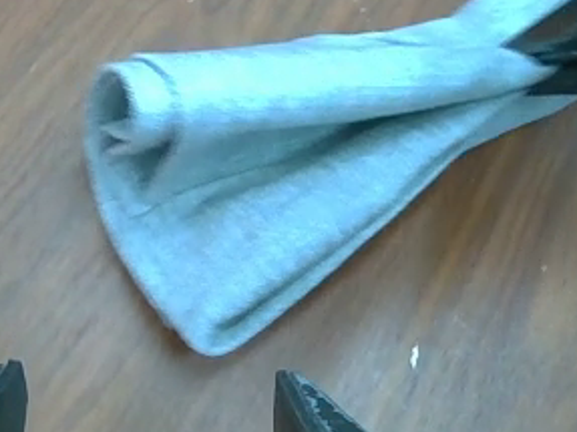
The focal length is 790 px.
<question>Which lies at a shorter distance from the camera: the surface at (463, 151) or the surface at (523, 45)? Answer in a sentence.</question>
<answer>The closer one is the surface at (523, 45).</answer>
<question>Which lies at a shorter distance from the camera: the surface at (389, 226) or the surface at (11, 274)? Answer in a sentence.</question>
<answer>The closer one is the surface at (11, 274).</answer>
<question>The surface at (389, 226) from the surface at (523, 45), distance, in metres? Tell me briefly.</question>
<answer>About 0.082m, straight-line.</answer>
<question>What distance is the surface at (268, 199) from the camera at, in metres? Answer in a sentence.</question>
<answer>The camera is 0.286m from the surface at (268, 199).</answer>
<question>Quick one: depth of the surface at (218, 298), in metres? Tell me briefly.</question>
<answer>Maybe 0.276m.</answer>
<question>please estimate depth for the surface at (473, 412)
Report lengths in metres. Tell me briefly.</question>
<answer>0.304m from the camera.</answer>
